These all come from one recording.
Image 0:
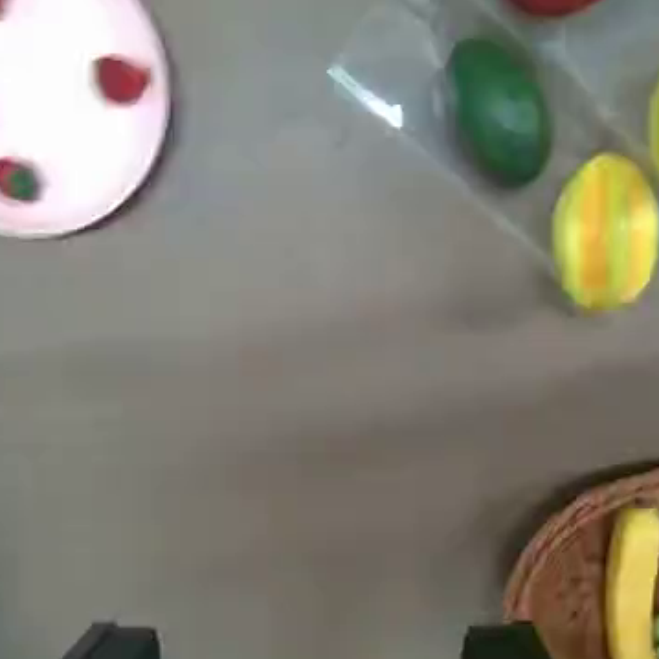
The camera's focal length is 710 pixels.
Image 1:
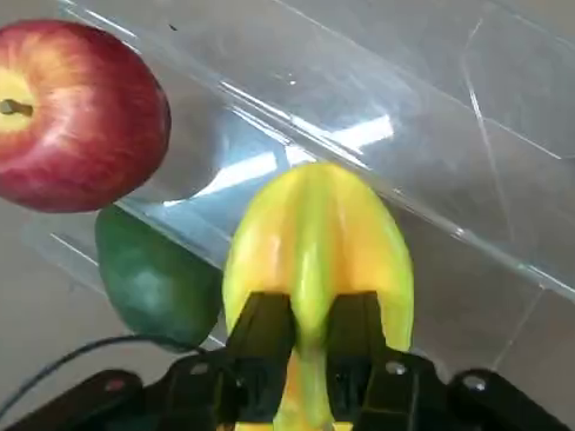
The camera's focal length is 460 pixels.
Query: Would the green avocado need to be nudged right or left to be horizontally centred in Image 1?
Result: Right.
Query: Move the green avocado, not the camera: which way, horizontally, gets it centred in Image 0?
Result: Left.
